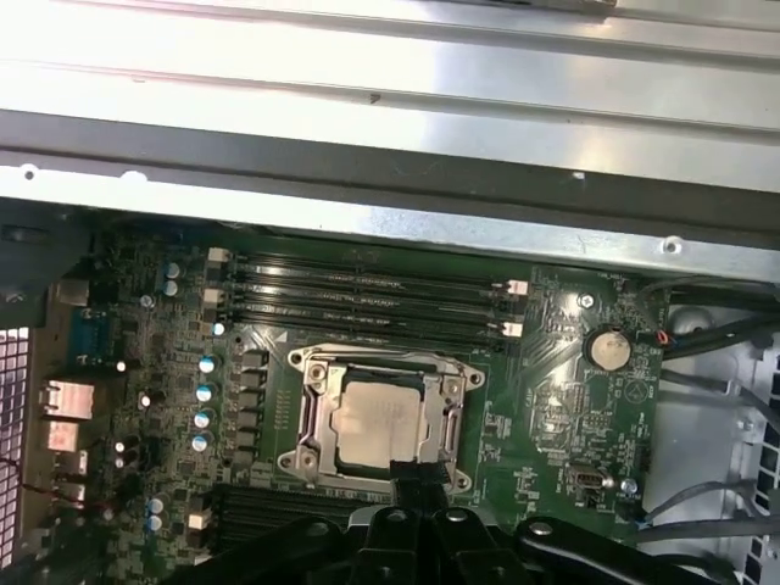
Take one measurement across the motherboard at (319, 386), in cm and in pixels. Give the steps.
Actual span ≈ 29.1 cm
Endpoints: (93, 408), (661, 354)
Apparent span = sqrt((661 - 93)^2 + (408 - 354)^2) = 571 px
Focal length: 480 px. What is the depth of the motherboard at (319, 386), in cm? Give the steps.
Depth = focal length * actual span / apparent span = 480 * 29.1 / 571 = 24.5 cm
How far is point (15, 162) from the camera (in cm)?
10.4
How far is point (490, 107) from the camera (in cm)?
27.6
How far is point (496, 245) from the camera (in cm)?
10.3
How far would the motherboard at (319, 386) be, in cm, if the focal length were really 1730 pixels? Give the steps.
Depth = focal length * actual span / apparent span = 1730 * 29.1 / 571 = 88.2 cm
